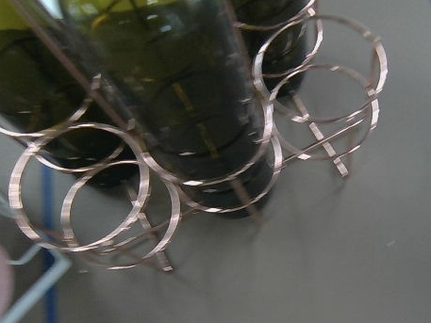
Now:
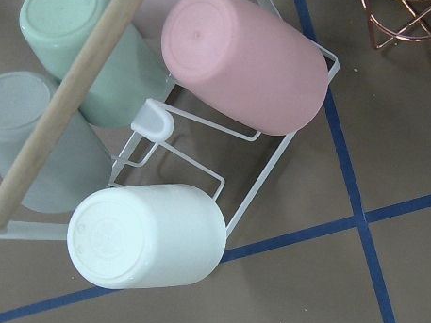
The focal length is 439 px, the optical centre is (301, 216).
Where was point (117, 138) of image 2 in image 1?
out of view
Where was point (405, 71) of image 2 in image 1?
[130, 279]
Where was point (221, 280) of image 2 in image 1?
out of view
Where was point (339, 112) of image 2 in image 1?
[60, 312]
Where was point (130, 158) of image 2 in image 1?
out of view
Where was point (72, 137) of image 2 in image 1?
out of view
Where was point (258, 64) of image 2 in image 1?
out of view
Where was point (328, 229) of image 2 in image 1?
out of view
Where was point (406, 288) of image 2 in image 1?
out of view
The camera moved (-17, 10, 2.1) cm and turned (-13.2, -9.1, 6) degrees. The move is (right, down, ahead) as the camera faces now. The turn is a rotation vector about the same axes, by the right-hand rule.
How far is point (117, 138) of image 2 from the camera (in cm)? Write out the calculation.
In image 1: out of view, so can't triangulate
Depth by eye ≈ 42.9 cm
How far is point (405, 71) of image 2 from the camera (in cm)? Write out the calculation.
In image 1: (130, 279)
Lens distortion: small
Without the rotation = (130, 279) rotated by (13.2, 9.1, -6) degrees = (209, 190)
Disparity in x = 209 - 405 = -196 px
Pixels from centre = 209 - 301 = -92 px
Depth = (focal length × move right - pixels from centre × move ahead) / disparity = (439 × (-17) - (-92) × 2.1) / (-196) = (-7463 - (-193.2)) / (-196) = -7269.8 / (-196) = 37.1 cm
